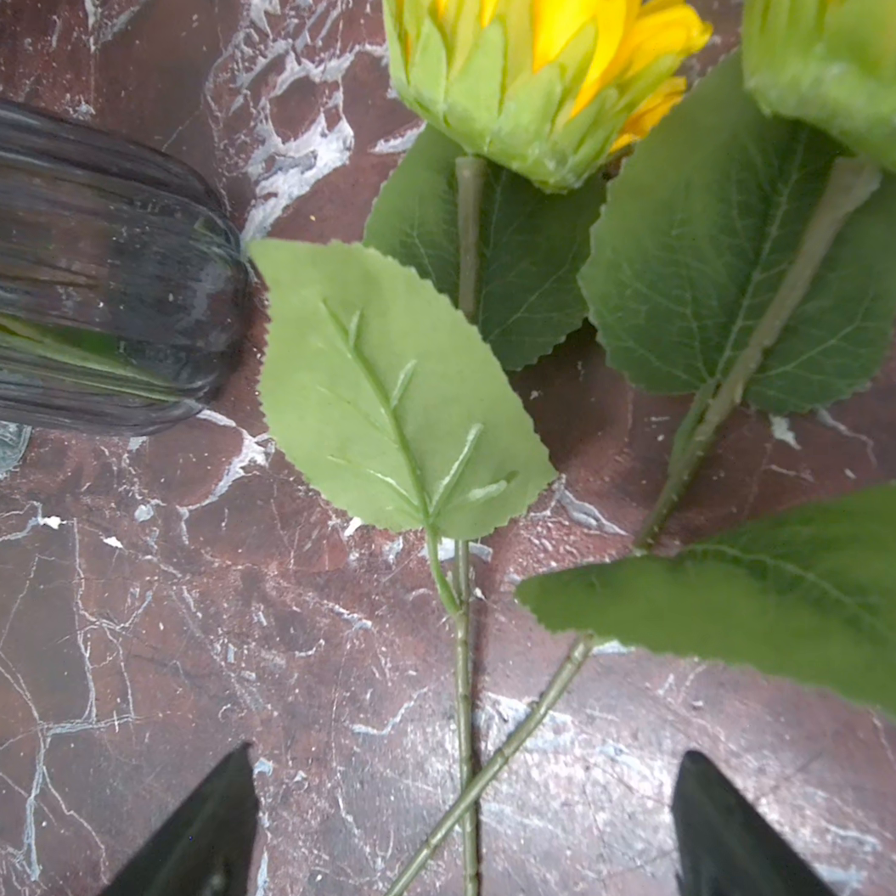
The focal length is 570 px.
> How far off is the big leaf @ (714, 191) from whoever took this picture?
A: 9.0 cm
B: 12.8 cm
C: 6.4 cm
B
> Quick one: fingertip distance to the green stem @ (856, 177)?
A: 13.1 cm
B: 8.6 cm
A
> Work out how much the end effector should move sideways and vertically to point at the big leaf @ (714, 191).
A: 5.6 cm to the left / 8.0 cm up
B: 5.6 cm to the left / 8.0 cm down
C: 5.6 cm to the right / 8.0 cm up
D: 5.6 cm to the right / 8.0 cm down
C
